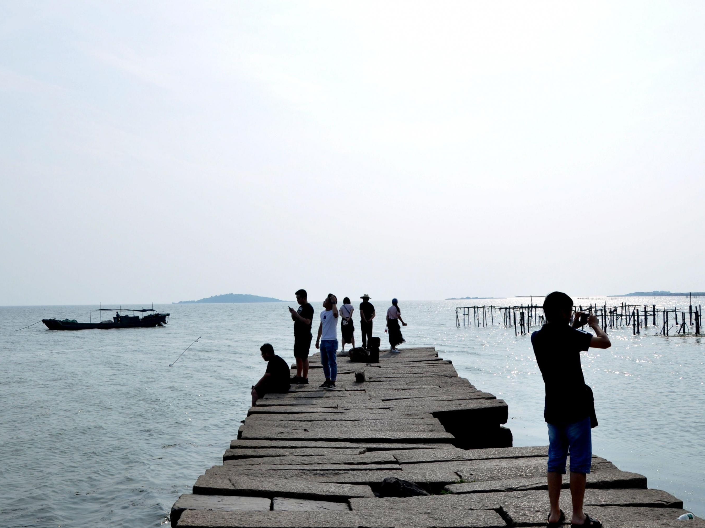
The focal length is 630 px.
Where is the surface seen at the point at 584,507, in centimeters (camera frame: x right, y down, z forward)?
(187, 198, 532)

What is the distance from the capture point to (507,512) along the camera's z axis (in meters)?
5.15

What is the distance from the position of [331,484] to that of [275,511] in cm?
91

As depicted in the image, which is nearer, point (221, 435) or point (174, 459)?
point (174, 459)

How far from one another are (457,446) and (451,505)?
497cm

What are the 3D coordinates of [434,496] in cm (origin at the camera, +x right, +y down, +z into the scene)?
(71, 205, 563)

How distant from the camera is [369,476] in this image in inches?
249

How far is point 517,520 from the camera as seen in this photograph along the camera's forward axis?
496 centimetres

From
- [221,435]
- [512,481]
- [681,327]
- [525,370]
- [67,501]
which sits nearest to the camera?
[512,481]

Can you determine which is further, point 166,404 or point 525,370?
point 525,370

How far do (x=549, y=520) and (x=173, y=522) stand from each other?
2.89 m

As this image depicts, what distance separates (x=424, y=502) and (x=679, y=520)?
1.91 metres

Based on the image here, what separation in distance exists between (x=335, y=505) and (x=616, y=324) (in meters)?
76.5

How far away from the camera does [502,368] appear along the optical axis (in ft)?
94.4

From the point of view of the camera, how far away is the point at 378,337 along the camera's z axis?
16.4 m

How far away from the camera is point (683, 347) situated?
126ft

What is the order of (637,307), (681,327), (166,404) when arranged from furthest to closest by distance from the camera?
(637,307)
(681,327)
(166,404)

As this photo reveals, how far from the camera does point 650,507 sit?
5.36 m

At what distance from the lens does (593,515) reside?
16.7 feet

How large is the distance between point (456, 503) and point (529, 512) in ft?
1.96

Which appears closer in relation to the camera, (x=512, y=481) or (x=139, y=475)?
(x=512, y=481)

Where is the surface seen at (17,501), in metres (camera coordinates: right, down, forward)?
(-5.22, 3.72, 9.53)

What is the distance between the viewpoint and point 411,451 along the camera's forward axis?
293 inches
